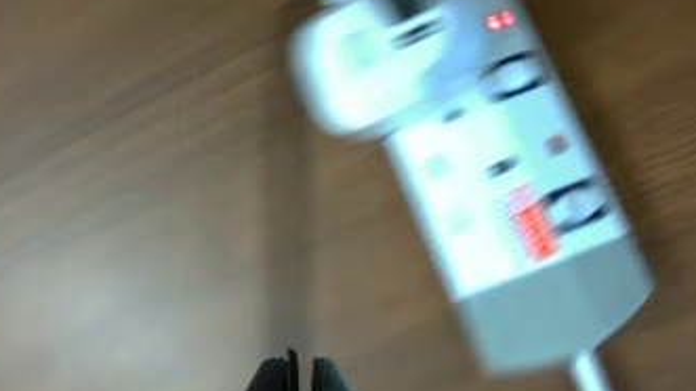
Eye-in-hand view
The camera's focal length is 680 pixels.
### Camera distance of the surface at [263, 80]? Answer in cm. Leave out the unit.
32.4

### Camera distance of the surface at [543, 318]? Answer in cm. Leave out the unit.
25.7

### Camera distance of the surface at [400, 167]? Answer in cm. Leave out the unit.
30.1

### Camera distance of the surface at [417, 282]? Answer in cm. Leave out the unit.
29.6

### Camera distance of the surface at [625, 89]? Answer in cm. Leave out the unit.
27.3

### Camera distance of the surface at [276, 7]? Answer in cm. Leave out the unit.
32.4

